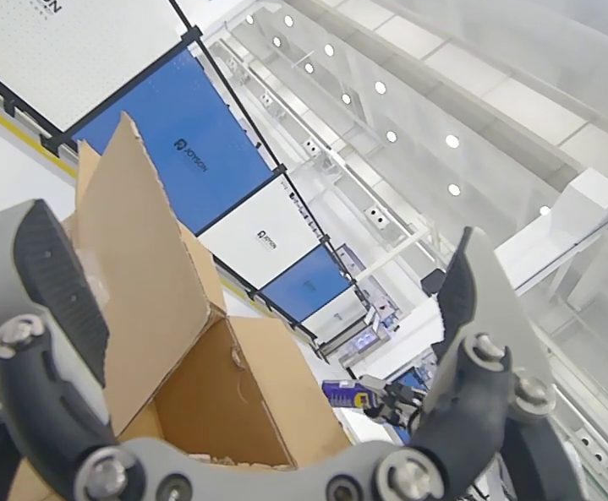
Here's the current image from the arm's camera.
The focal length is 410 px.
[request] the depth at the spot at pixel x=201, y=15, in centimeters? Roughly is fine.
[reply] 744 centimeters.
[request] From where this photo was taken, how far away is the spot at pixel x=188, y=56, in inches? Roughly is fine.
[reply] 93 inches.
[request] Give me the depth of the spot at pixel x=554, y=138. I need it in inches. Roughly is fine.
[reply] 225 inches.
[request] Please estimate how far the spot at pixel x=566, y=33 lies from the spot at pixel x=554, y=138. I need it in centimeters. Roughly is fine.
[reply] 140 centimeters.
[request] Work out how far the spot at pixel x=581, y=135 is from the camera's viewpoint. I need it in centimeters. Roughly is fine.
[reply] 566 centimeters.
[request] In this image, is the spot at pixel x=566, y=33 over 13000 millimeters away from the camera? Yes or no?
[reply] No.
